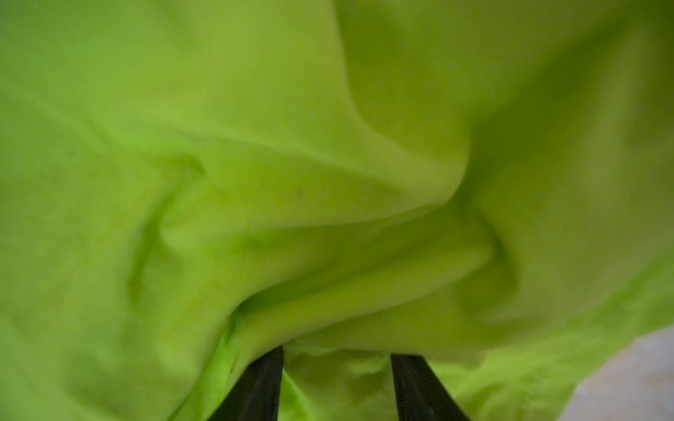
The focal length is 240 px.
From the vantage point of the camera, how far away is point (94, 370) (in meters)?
0.08

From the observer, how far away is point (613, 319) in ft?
0.30

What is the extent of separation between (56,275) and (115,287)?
14 mm

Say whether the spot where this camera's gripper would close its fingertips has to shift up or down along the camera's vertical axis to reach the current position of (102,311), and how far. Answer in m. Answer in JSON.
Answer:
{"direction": "up", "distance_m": 0.021}

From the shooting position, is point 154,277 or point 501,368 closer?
point 154,277

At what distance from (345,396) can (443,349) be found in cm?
4.1

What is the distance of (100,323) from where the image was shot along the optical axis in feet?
0.24

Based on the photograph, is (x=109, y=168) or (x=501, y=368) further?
(x=501, y=368)

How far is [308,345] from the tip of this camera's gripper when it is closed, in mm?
13

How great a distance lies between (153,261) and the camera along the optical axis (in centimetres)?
7.4

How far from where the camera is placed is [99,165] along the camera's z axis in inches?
2.59

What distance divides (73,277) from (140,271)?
17mm

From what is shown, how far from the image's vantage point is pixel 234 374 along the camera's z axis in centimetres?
7.6

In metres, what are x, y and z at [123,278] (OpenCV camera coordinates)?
(-0.066, 0.020, 0.074)

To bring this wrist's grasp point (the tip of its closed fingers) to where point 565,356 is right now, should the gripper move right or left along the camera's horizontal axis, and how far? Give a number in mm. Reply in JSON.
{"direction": "right", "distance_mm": 97}

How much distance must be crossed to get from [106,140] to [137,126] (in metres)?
0.01

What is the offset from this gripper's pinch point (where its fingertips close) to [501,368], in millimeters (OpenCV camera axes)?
(70, 11, 4)

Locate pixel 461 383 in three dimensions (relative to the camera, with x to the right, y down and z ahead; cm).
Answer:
(5.4, 6.9, 10.0)

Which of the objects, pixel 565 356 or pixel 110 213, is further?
pixel 565 356

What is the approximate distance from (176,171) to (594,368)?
0.567 feet

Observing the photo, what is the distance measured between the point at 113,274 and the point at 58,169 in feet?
0.10

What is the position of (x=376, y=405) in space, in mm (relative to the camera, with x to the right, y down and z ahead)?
(16, 71, 92)

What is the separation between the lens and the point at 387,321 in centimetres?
8.1

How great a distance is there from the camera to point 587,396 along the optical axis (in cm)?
10.4

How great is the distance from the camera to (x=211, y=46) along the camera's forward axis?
0.06 metres
